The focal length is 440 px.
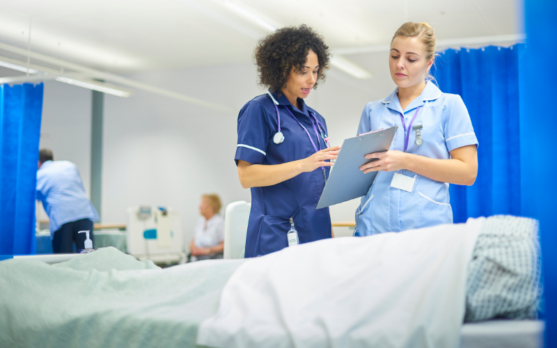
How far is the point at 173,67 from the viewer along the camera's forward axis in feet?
24.5

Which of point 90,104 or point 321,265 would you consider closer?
point 321,265

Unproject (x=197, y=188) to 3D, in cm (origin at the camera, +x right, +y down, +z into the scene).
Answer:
(-135, 24, 735)

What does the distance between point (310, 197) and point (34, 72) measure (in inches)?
231

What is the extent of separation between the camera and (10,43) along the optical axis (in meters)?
6.03

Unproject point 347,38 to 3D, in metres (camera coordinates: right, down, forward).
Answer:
(0.94, -1.85, 6.04)

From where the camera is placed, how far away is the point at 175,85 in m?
7.59

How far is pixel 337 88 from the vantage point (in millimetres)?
6605

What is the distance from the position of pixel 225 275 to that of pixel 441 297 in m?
0.63

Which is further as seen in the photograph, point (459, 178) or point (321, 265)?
point (459, 178)

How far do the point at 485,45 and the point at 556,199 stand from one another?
4.24 m

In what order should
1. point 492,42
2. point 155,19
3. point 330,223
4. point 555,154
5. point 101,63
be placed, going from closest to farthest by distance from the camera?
1. point 555,154
2. point 330,223
3. point 492,42
4. point 155,19
5. point 101,63

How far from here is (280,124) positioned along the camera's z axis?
1.73 m

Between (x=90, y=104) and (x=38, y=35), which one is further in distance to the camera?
(x=90, y=104)

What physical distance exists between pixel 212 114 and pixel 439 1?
3956mm

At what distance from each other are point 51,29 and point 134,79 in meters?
2.28

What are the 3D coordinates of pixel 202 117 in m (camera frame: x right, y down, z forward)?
(-1.27, -0.94, 7.42)

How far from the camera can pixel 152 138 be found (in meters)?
7.68

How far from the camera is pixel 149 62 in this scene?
7199mm

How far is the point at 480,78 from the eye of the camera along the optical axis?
4508 millimetres

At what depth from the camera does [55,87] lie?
747 cm

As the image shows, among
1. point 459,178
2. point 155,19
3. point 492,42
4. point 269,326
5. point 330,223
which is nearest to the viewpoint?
point 269,326

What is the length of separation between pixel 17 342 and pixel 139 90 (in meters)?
6.93
